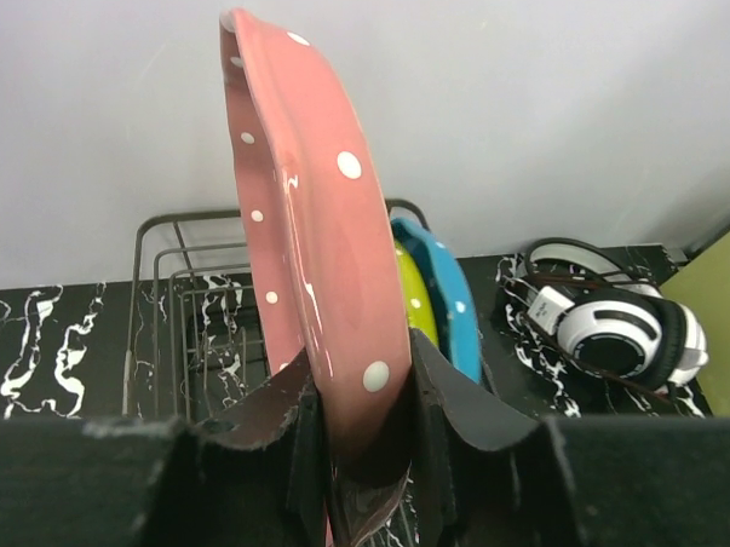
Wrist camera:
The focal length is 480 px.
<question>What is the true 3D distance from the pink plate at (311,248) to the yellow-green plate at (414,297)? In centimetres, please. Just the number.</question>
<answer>20.5</answer>
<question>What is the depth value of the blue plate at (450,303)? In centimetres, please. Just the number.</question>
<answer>30.1</answer>
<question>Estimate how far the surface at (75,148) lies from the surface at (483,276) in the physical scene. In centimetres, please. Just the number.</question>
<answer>42.5</answer>
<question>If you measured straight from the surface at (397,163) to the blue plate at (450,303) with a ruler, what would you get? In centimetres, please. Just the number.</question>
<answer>16.3</answer>
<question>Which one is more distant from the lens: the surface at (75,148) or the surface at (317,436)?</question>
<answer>surface at (75,148)</answer>
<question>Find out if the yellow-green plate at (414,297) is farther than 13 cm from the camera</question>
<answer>Yes.</answer>
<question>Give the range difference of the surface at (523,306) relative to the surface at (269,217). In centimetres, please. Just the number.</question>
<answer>31.4</answer>
